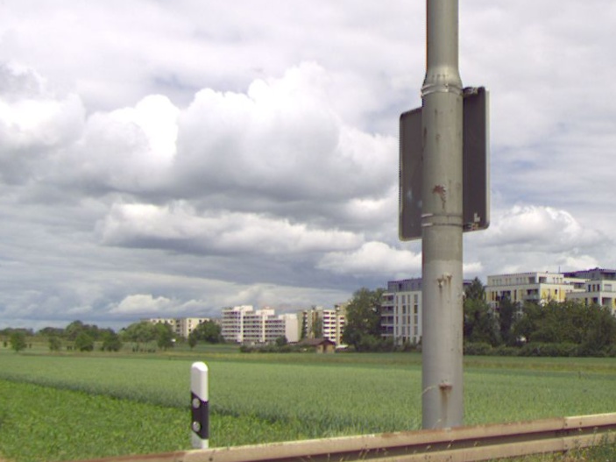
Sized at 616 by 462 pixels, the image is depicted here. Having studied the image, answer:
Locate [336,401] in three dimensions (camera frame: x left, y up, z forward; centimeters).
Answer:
(-101, -570, 2977)

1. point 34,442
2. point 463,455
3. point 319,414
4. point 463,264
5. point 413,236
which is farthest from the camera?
point 319,414

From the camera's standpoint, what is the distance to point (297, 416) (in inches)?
1014

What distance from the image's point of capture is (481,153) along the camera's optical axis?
7991 mm

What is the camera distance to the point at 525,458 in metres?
7.48

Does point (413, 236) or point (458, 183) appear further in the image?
point (413, 236)

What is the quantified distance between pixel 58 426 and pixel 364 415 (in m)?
8.62

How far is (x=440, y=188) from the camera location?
7692 millimetres

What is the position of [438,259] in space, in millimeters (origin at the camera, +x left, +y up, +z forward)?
(-1170, -236, 7632)

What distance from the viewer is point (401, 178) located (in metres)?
8.93

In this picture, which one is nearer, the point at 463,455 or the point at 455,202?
the point at 463,455

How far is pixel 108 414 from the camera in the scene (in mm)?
27603

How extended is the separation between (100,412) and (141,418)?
2.23m

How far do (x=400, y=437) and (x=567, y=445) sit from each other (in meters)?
2.12

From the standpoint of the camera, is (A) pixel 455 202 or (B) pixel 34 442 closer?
(A) pixel 455 202

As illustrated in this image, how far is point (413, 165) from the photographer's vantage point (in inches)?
347

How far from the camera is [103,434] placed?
22245 mm

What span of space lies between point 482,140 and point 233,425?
18.6 metres

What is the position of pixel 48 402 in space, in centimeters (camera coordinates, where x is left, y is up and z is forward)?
(984, -636, 3366)

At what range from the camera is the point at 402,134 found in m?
8.95

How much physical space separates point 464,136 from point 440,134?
52 centimetres

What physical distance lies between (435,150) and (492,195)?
65cm

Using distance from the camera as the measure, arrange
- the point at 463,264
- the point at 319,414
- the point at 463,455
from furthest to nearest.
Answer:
the point at 319,414 → the point at 463,264 → the point at 463,455
